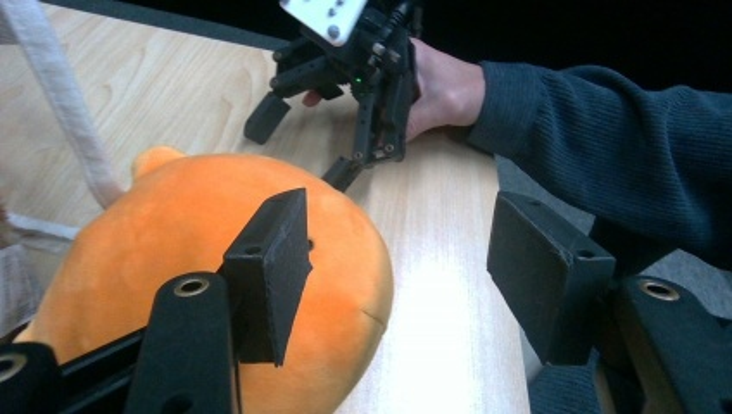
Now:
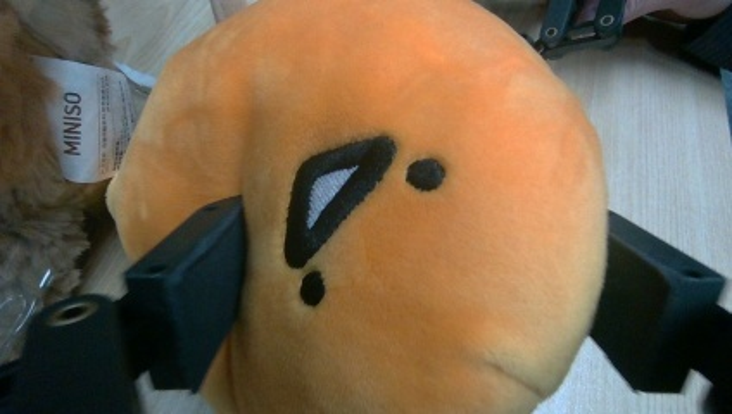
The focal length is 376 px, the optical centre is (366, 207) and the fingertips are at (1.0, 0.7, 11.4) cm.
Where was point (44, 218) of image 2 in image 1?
out of view
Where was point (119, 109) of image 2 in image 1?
[18, 274]
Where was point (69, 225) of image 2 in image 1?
out of view
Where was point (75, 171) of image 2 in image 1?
out of view
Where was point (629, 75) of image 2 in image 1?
[434, 163]
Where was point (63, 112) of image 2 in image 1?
out of view
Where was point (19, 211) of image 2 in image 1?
out of view
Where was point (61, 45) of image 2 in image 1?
out of view
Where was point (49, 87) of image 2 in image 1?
out of view
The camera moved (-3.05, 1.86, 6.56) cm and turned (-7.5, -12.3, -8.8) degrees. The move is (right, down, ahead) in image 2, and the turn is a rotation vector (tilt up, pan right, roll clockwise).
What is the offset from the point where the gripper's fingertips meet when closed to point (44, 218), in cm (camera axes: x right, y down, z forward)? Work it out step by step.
Same point in image 1: out of view, so can't triangulate
Depth ≈ 11.7 cm
Right of the camera = (x - centre x) * depth / focal length = (44 - 366) * 11.7 / 376 = -10.0 cm
Down from the camera = (y - centre y) * depth / focal length = (218 - 207) * 11.7 / 376 = 0.3 cm
From the fingertips = (right, down, depth) - fingertips = (-10.0, 0.3, 11.7) - (1.0, 0.7, 11.4) = (-11.0, -0.4, 0.3) cm
Is that point where the fingertips would close? no
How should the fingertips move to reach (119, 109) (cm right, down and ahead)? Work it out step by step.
Same point in image 1: (18, 274)
Lens distortion: small
Without the rotation = (18, 274) rotated by (7.5, 12.3, 8.8) degrees = (144, 178)
Disparity in y = 178 - 109 = 69 px
Pixels from centre = 178 - 207 = -29 px
Depth = (focal length * move down - pixels from centre * move ahead) / disparity = (376 * 1.86 - (-29) * 6.56) / 69 = (699.36 - (-190.24)) / 69 = 889.6 / 69 = 12.9 cm
Right of the camera = (x - centre x) * depth / focal length = (119 - 366) * 12.9 / 376 = -8.5 cm
Down from the camera = (y - centre y) * depth / focal length = (109 - 207) * 12.9 / 376 = -3.4 cm
From the fingertips = (right, down, depth) - fingertips = (-8.5, -3.4, 12.9) - (1.0, 0.7, 11.4) = (-9.5, -4.1, 1.5) cm
Is that point where the fingertips would close? no
